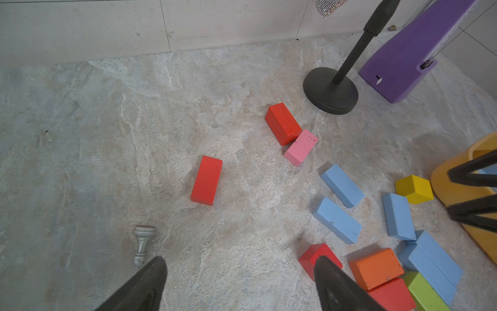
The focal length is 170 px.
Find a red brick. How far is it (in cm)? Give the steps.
Position in the image: (206, 180)
Opposite edges: (201, 203), (213, 157)
Apparent span = sqrt((213 - 201)**2 + (203 - 157)**2) = 48 px
Actual span ~ 5.9 cm
Depth = focal length * actual span / apparent span = 170 * 5.9 / 48 = 20.9 cm
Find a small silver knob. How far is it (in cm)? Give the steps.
Position in the image: (142, 242)
Opposite edges: (144, 225), (144, 260)
Apparent span = 260 - 225 = 35 px
Actual span ~ 3.7 cm
Depth = focal length * actual span / apparent span = 170 * 3.7 / 35 = 18.0 cm
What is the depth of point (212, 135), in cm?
27.4
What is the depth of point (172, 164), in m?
0.245
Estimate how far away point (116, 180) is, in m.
0.225
